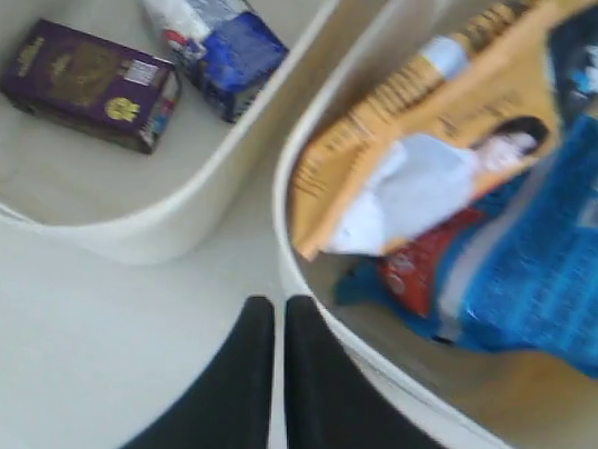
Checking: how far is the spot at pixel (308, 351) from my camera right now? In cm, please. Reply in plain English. The spot at pixel (308, 351) has a depth from the camera of 9.3 cm.
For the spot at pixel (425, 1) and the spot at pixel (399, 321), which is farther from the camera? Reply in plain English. Checking the spot at pixel (425, 1) against the spot at pixel (399, 321), the farther from the camera turns out to be the spot at pixel (399, 321).
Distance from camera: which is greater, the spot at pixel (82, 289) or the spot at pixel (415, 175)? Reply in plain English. Of the two, the spot at pixel (82, 289) and the spot at pixel (415, 175), the farther is the spot at pixel (82, 289).
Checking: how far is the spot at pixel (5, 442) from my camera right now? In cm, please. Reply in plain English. The spot at pixel (5, 442) sits 29.0 cm from the camera.
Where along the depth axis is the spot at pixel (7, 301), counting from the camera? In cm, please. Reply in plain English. The range from the camera to the spot at pixel (7, 301) is 30.4 cm.
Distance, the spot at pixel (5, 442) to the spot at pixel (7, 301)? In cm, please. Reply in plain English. The estimated distance from the spot at pixel (7, 301) to the spot at pixel (5, 442) is 7.2 cm.
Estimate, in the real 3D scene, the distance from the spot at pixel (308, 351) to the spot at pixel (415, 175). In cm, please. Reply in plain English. A straight line from the spot at pixel (308, 351) to the spot at pixel (415, 175) would be 11.9 cm long.
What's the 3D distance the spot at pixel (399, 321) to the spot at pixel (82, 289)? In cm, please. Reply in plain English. distance from the spot at pixel (399, 321) to the spot at pixel (82, 289) is roughly 17.9 cm
